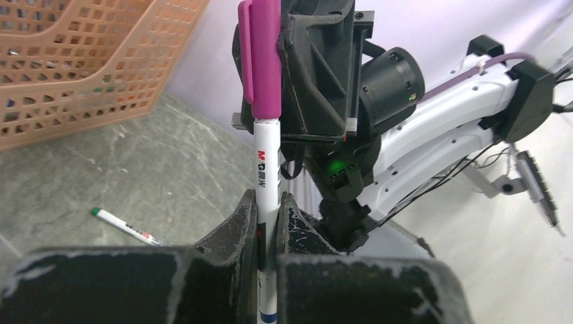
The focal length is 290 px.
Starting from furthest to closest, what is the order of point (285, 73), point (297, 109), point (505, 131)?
point (505, 131)
point (297, 109)
point (285, 73)

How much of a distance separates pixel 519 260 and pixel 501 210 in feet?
1.21

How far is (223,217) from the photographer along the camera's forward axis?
45.9cm

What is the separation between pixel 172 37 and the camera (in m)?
0.42

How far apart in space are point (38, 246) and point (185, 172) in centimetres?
22.5

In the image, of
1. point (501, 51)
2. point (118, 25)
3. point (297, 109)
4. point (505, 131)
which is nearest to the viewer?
point (297, 109)

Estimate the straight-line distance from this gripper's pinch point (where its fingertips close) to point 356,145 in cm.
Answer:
16.5

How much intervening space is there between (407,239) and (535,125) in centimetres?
59.4

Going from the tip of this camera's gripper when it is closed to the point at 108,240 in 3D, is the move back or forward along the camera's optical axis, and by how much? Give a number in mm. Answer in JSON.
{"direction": "forward", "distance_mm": 172}

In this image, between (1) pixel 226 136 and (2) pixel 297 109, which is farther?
(1) pixel 226 136

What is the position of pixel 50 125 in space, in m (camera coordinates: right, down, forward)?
(-0.287, -0.046, 0.351)

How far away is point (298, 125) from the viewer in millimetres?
156

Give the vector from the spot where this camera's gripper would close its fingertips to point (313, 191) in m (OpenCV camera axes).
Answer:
(0.074, 0.049, 0.553)

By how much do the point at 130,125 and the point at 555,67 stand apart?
2.736 ft

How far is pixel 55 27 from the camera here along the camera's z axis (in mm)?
357

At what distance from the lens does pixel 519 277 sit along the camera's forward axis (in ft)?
4.38

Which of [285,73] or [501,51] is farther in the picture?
[501,51]

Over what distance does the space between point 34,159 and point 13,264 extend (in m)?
0.13

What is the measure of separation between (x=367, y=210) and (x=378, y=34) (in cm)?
37.8

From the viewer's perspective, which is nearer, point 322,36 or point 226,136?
point 322,36

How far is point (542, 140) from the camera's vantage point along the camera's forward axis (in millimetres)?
934

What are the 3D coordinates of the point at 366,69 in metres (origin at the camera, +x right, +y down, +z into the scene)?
(0.072, -0.084, 0.259)

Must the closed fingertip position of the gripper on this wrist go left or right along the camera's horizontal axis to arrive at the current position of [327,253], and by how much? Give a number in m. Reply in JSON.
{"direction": "right", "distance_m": 0.017}

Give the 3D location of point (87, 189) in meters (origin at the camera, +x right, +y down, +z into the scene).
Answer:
(-0.239, 0.031, 0.349)

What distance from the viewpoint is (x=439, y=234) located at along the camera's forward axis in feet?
3.71

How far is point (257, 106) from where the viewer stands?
10.1cm

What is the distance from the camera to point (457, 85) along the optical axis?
0.32 meters
